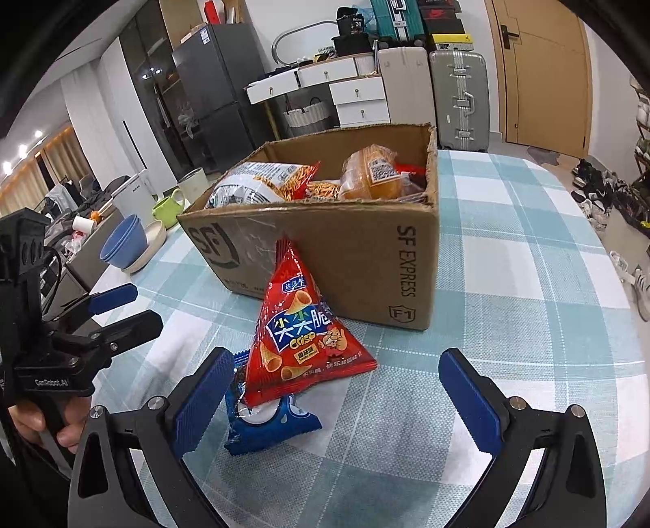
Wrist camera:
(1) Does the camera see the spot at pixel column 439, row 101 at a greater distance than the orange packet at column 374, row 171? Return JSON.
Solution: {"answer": true}
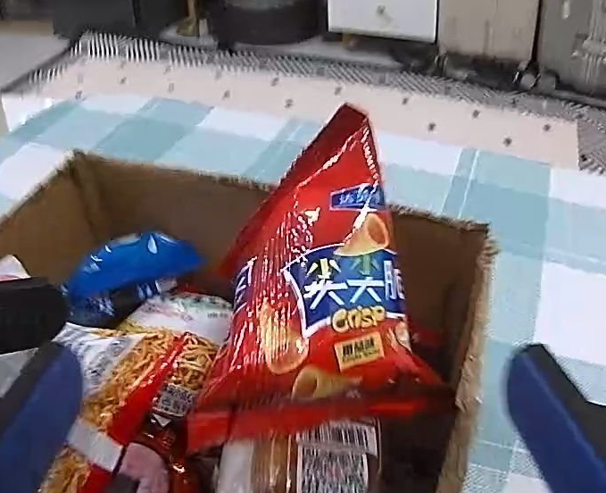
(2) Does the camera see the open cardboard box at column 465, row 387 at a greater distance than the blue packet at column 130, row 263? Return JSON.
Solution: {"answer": false}
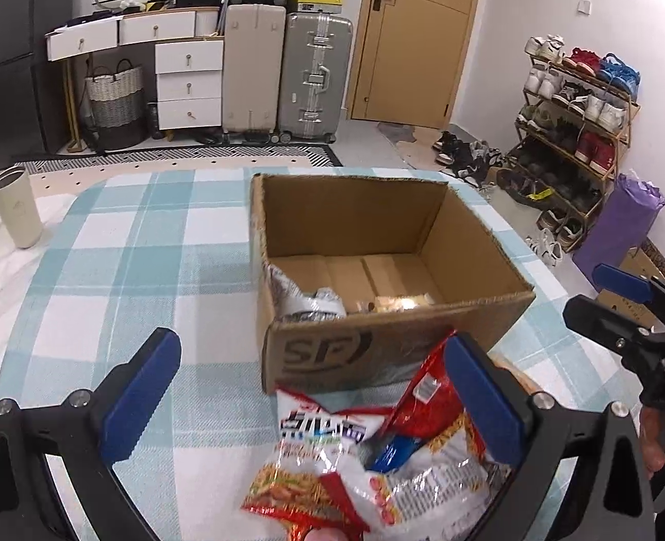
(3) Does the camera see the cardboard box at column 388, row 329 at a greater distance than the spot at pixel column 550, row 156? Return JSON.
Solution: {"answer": false}
